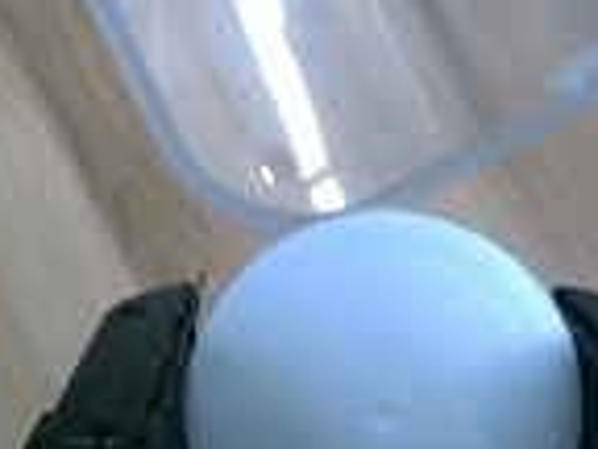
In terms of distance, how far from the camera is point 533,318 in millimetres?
84

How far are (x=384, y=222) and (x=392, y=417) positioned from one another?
0.018 meters

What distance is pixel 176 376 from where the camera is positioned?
0.272 ft

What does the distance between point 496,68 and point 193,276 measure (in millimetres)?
122

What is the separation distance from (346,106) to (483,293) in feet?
0.722

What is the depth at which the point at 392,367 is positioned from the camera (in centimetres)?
8.0

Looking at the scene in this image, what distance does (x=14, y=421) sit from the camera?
0.273 meters

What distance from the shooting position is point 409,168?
29.7 centimetres

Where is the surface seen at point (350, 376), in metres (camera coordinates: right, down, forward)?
(0.005, 0.014, 0.080)

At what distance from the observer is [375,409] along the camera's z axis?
79 millimetres

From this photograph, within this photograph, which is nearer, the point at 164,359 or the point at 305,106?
the point at 164,359

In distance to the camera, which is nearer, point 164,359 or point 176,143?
point 164,359

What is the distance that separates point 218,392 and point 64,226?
0.213m

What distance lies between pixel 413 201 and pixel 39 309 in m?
0.123

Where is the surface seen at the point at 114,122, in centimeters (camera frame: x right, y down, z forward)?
(-5.9, -3.2, 29.1)

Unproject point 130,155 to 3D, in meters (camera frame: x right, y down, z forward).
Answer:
(-0.053, -0.021, 0.289)

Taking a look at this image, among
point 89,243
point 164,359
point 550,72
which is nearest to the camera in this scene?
point 164,359

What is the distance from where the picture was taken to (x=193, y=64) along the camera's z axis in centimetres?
29.5

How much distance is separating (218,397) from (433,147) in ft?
0.743

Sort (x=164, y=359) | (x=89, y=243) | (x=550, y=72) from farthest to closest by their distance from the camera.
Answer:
(x=550, y=72)
(x=89, y=243)
(x=164, y=359)

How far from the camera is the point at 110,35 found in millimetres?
295

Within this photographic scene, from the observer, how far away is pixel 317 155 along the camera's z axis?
0.295 metres
